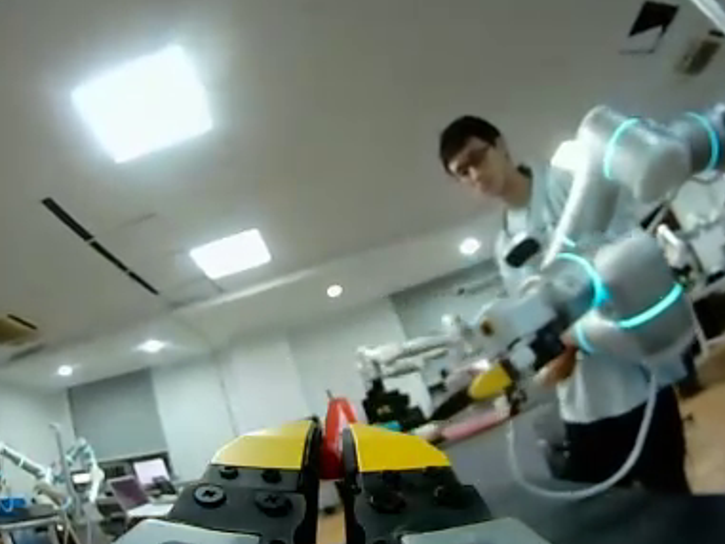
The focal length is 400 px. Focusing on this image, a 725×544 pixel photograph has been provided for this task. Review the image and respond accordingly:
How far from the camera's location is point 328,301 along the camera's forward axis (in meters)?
5.063

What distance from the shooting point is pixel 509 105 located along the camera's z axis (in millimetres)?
2812

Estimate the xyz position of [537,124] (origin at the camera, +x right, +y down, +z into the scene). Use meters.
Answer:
(1.584, -1.291, 3.199)

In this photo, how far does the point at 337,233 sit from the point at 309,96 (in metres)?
1.722

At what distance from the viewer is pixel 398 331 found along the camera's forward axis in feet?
17.193

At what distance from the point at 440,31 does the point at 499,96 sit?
3.010 ft

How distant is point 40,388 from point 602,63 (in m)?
7.746

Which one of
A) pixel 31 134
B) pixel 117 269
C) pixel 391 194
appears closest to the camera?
pixel 31 134

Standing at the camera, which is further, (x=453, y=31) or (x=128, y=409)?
(x=128, y=409)

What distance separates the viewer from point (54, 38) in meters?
1.101

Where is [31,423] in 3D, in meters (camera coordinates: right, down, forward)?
(-4.492, 2.189, 3.873)

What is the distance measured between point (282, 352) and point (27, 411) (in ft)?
12.695

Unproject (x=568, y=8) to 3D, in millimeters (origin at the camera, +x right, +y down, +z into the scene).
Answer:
(1391, -1696, 1981)

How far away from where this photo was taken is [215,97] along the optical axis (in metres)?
1.856

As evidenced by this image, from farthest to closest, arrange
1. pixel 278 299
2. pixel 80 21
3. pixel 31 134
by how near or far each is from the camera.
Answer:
1. pixel 278 299
2. pixel 31 134
3. pixel 80 21

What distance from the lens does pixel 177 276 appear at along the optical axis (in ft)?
10.950

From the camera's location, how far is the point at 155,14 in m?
1.277

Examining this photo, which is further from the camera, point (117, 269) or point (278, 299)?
point (278, 299)

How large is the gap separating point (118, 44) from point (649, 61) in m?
4.261

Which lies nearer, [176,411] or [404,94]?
[404,94]

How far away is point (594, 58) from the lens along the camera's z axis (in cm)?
254.2

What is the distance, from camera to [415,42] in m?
1.992

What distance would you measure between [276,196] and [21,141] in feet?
5.917
